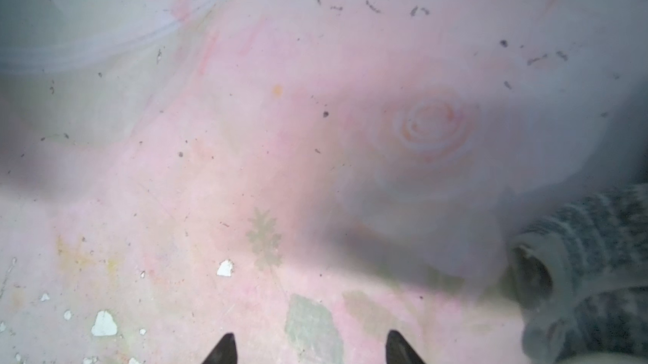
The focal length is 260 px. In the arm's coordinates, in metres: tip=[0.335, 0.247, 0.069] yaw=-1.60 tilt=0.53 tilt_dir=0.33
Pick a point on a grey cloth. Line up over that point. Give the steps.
Grey cloth: pixel (589, 255)
Spot straight below the gripper: (321, 290)
Offset right in the image ≈ 0.120 m
Offset up in the image ≈ 0.028 m
Image right, in the arm's axes = (cos(yaw), sin(yaw)) = (cos(-1.60), sin(-1.60)) = (-0.029, -1.000)
Image up, in the arm's axes = (-sin(yaw), cos(yaw)) = (1.000, -0.029)
Move = offset right × image right + offset up × image up = 0.120 × (-0.029, -1.000) + 0.028 × (1.000, -0.029) = (0.025, -0.121) m
Target = tip + move = (0.335, 0.247) + (0.025, -0.121) = (0.360, 0.126) m
Length of the move = √(0.025² + (-0.121)²) = 0.124 m
Lined up to begin with (within 0.02 m)? 0.124 ≥ 0.02, so no
